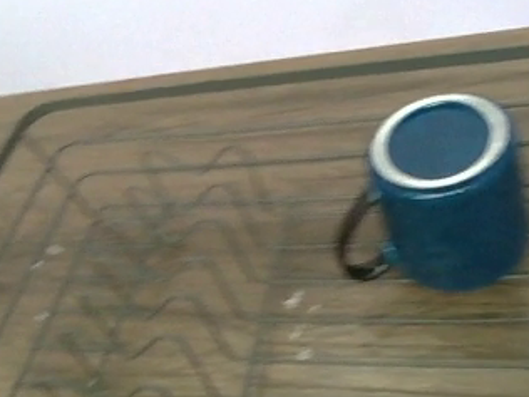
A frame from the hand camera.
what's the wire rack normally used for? holding dishes while they dry
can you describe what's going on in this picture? a blue mug with a dark handle is sitting upside down on a wire dish rack. the rack is on a brown wood-look surface, with a plain pale area behind it. the picture is a bit blurry.
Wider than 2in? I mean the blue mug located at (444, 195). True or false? true
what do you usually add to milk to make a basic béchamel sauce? butter and flour
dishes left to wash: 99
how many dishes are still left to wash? 99 dishes
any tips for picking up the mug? grip it gently around the body or by the handle and lift it straight up so it doesn't catch on the wires.
